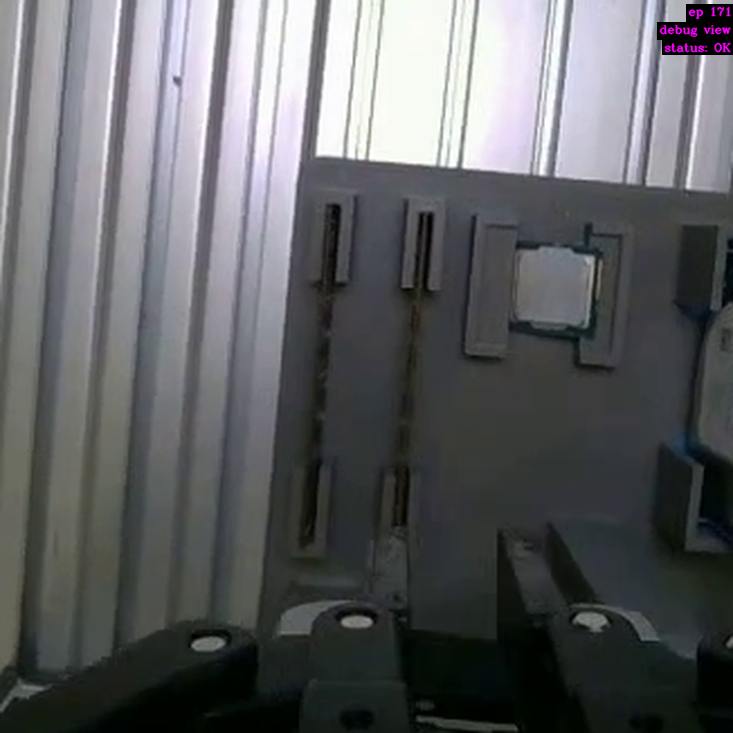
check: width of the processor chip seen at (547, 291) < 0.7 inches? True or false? false
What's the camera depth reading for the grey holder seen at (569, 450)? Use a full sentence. The distance from the camera to the grey holder seen at (569, 450) is 14.6 inches.
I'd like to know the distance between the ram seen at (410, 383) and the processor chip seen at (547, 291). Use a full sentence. The distance of the ram seen at (410, 383) from the processor chip seen at (547, 291) is about 2.6 inches.
